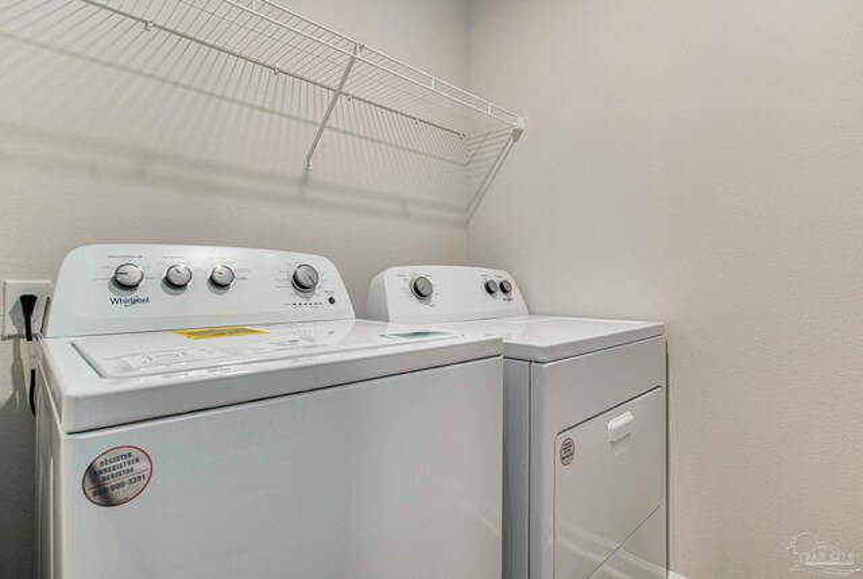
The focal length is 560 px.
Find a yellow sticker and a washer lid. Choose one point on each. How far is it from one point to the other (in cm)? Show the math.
Yellow sticker: pixel (219, 332), depth ≈ 102.8 cm
Washer lid: pixel (233, 365), depth ≈ 72.7 cm
Offset in the image plane ≈ 13.4 cm
Depth offset = 102.8 − 72.7 = 30.1 cm
Straight-line distance = √(offset in the image plane² + depth offset²) = √(13.4² + 30.1²) = 32.9 cm
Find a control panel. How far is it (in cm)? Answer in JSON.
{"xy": [190, 289], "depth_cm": 111.8}
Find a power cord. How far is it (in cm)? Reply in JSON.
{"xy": [28, 334], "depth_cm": 110.0}
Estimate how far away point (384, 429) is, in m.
0.829
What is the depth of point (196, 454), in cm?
66.9
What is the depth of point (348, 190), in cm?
167.8
